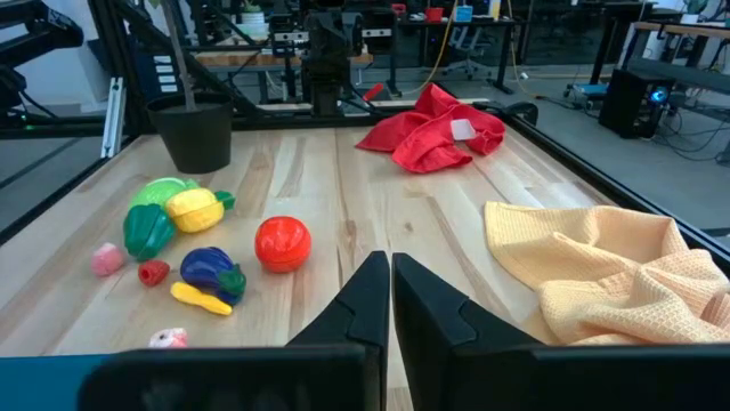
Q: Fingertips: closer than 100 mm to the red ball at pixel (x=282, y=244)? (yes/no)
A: no
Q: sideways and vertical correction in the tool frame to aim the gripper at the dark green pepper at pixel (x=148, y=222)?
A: 223 mm to the left; 91 mm down
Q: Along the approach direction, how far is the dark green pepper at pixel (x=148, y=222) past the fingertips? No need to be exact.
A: 243 mm
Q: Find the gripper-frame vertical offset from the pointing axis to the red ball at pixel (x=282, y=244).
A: 101 mm down
